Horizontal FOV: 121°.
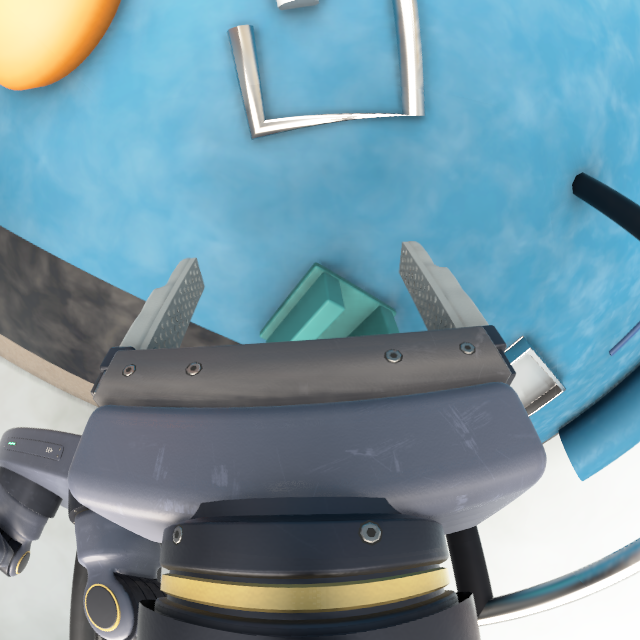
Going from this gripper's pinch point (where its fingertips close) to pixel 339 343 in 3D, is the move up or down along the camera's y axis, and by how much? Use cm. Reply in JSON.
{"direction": "down", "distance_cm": 3.7}

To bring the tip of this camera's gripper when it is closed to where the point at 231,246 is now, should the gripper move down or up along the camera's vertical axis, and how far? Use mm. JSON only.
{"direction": "up", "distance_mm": 25}

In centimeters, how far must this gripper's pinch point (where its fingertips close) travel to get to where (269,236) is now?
6.8

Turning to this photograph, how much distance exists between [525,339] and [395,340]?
1.076 ft

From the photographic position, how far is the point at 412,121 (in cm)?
16.3

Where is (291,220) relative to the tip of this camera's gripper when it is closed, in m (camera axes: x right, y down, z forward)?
(-0.009, -0.040, 0.048)

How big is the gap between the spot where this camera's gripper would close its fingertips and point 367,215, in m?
0.081

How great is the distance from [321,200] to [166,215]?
0.373ft

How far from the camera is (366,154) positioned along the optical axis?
0.179m

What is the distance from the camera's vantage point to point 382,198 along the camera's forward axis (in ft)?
0.659

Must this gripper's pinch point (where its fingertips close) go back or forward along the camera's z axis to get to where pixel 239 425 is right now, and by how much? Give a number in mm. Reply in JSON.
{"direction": "back", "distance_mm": 102}

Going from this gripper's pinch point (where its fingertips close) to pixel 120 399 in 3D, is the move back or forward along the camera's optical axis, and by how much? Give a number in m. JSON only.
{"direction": "back", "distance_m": 0.096}

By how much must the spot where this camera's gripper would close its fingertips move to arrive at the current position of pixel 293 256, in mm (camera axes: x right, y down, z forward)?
(-9, -18, 68)

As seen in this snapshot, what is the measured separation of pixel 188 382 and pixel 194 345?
243mm

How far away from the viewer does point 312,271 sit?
0.754 ft

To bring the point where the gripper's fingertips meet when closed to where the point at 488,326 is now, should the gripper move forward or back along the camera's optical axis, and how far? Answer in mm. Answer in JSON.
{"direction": "back", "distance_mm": 65}

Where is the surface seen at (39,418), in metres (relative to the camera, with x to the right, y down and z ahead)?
(-1.860, 0.653, 1.326)

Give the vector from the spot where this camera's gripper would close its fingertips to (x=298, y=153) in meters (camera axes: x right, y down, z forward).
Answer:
(-0.003, -0.077, 0.015)

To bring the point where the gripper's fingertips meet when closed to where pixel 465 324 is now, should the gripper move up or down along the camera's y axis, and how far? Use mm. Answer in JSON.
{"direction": "down", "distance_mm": 32}

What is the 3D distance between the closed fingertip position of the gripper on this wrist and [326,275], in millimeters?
67
